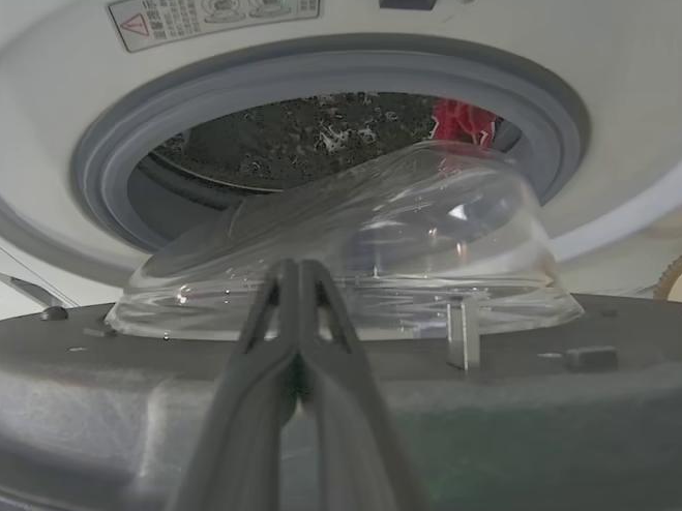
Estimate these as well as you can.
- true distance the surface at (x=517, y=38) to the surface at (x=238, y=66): 10.0 centimeters.
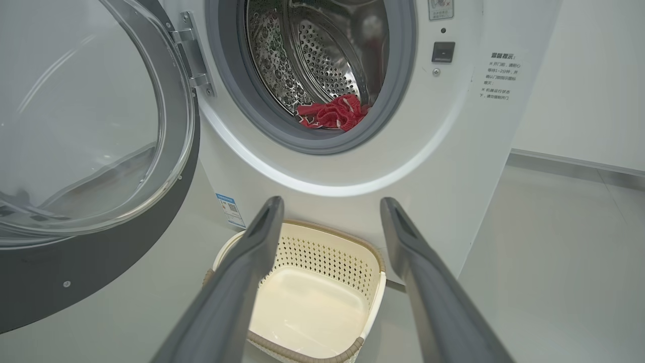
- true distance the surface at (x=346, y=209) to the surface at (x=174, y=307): 39.9 centimeters.
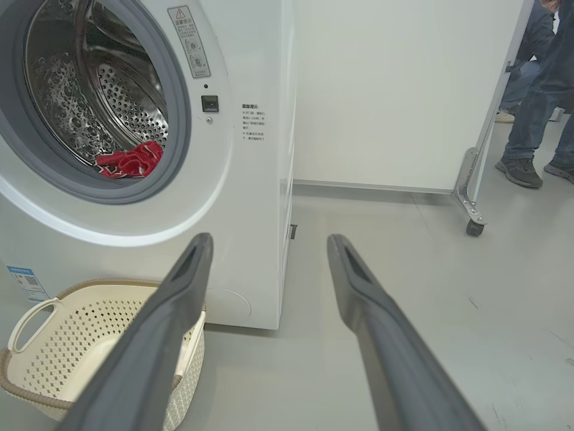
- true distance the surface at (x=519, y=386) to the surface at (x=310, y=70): 80.4 centimeters.
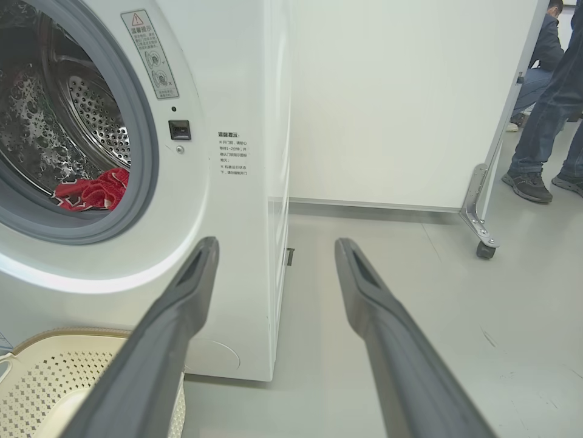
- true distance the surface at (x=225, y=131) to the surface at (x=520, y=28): 76.9 centimeters.
